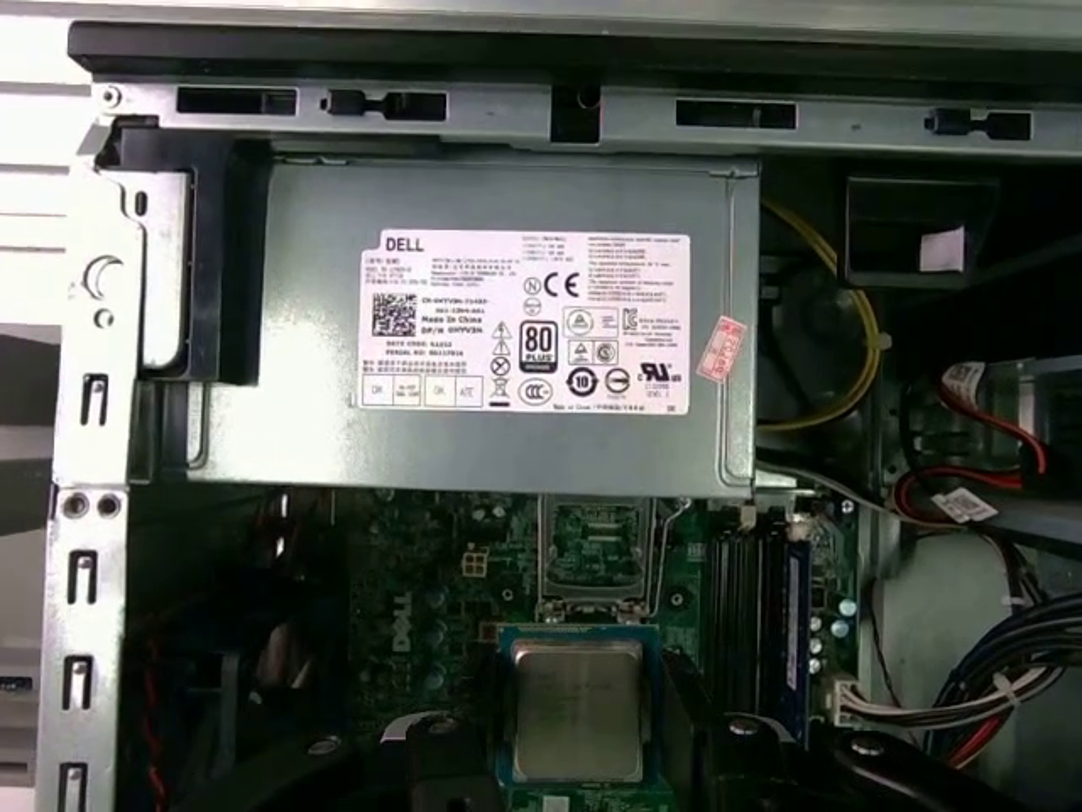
Is the large grey power box at (492, 323) too wide relative to a 10 centimeters gripper opening? Return JSON.
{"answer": false}
From the held cpu at (579, 713) to the large grey power box at (492, 323): what is the 3D move in camera-relative left/right, up/down and forward/back? [cm] A rough figure will do. Count right and down and forward as positive. Return JSON.
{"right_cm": -2, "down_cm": -9, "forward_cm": 0}
